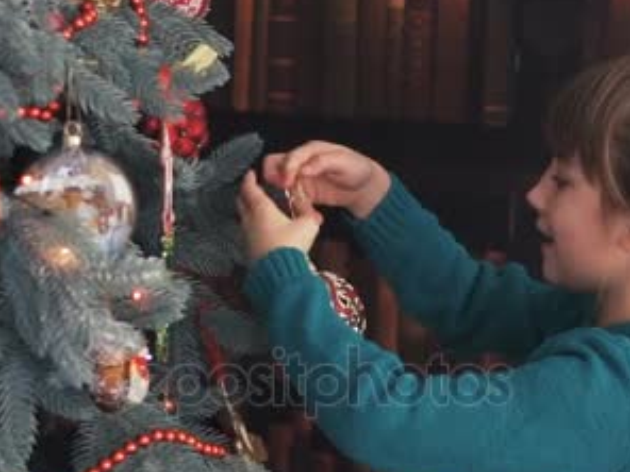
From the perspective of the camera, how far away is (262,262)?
142 centimetres

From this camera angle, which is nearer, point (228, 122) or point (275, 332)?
point (275, 332)

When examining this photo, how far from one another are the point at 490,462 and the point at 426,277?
37 centimetres

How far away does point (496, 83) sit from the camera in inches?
92.1

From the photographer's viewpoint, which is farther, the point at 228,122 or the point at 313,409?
the point at 228,122

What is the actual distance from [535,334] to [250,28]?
910mm

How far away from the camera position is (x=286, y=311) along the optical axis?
54.8 inches

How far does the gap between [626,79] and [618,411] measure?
32cm

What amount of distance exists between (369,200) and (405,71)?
0.76 m

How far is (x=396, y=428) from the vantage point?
1.36m

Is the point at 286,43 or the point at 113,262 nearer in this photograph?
the point at 113,262

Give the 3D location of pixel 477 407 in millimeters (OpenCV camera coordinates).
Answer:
(143, 150, 1360)

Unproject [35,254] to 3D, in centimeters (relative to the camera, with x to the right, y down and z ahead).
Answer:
(-23, 1, 125)

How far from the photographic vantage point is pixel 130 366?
136 centimetres

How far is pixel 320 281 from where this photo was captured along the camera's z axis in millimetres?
1417

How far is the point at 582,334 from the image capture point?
1415mm

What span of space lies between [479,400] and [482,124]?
3.45 feet

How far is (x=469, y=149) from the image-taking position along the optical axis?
7.78 feet

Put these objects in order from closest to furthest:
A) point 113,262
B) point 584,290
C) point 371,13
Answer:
point 113,262, point 584,290, point 371,13

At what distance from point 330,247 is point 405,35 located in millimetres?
348

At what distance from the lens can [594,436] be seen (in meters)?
1.36

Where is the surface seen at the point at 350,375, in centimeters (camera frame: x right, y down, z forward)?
(3, 12, 138)

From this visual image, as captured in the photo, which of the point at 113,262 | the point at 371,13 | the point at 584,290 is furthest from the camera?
the point at 371,13
